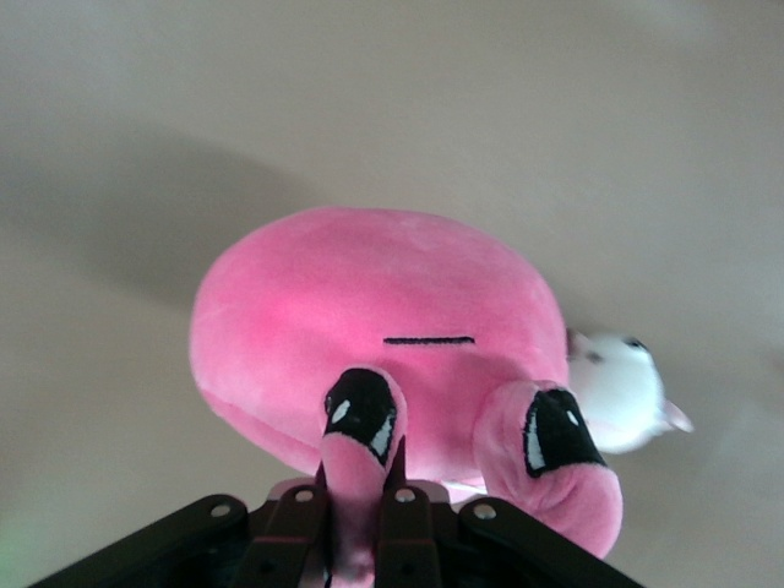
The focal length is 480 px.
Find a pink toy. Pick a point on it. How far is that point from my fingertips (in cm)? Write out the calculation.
Where the fingertips would meet: pixel (366, 478), depth ≈ 16.4 cm
Pink toy: pixel (352, 330), depth ≈ 20.1 cm
Forward = object depth - fingertip depth = 20.1 - 16.4 = 3.7 cm
Right of the fingertips ≈ -0.8 cm
Down from the fingertips ≈ -4.9 cm
Total distance = √(forward² + right² + down²) = √(3.7² + (-0.8)² + (-4.9)²) = 6.2 cm
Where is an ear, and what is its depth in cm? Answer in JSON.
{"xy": [676, 417], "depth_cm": 46.2}
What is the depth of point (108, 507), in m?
0.544
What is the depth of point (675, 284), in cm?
58.6
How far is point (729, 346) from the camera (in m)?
0.634
